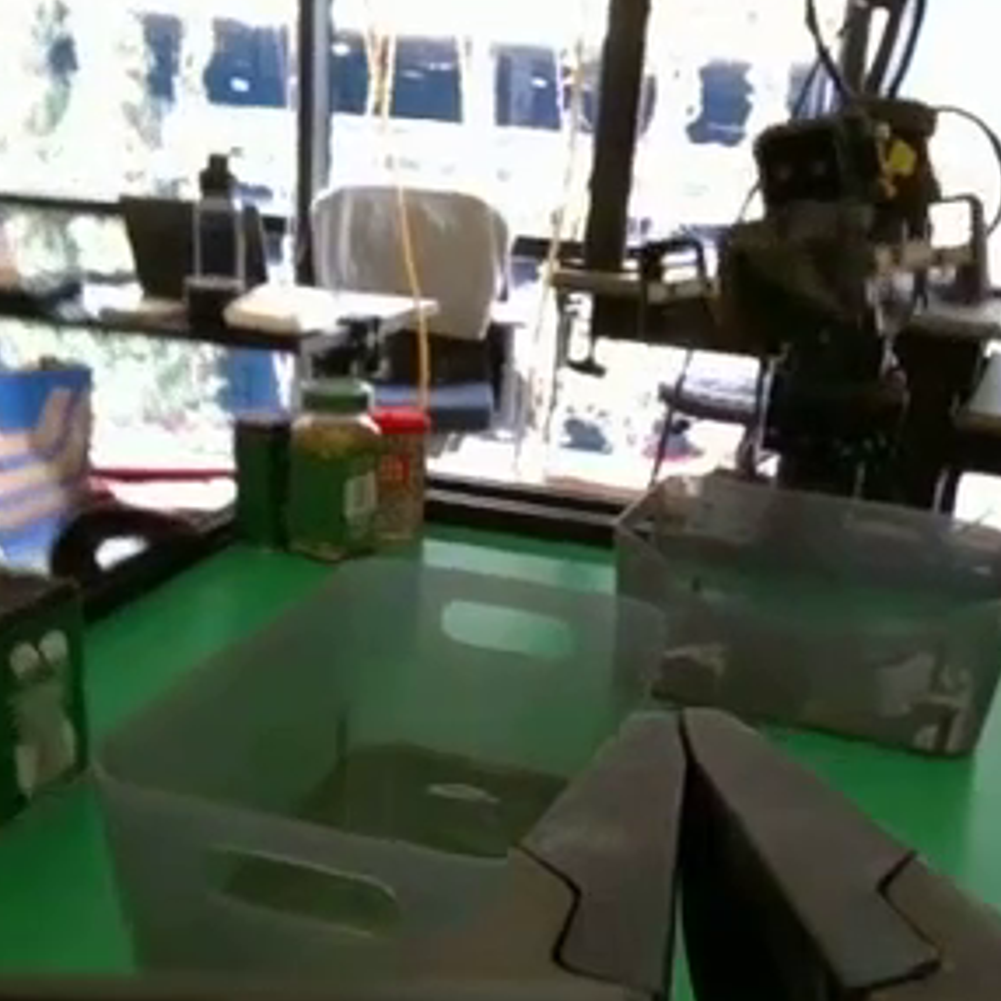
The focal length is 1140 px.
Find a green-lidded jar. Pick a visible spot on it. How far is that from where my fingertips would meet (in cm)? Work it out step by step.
Where the fingertips would meet: pixel (678, 762), depth ≈ 11.0 cm
Green-lidded jar: pixel (334, 432), depth ≈ 69.4 cm
Ahead = object depth - fingertip depth = 69.4 - 11.0 = 58.4 cm
Right of the fingertips ≈ -15.7 cm
Down from the fingertips ≈ -10.0 cm
Distance = sqrt(ahead^2 + right^2 + down^2) = sqrt(58.4^2 + (-15.7)^2 + (-10.0)^2) = 61.3 cm
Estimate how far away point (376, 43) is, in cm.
312.8
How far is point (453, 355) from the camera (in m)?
3.079
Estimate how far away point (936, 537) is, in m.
0.590
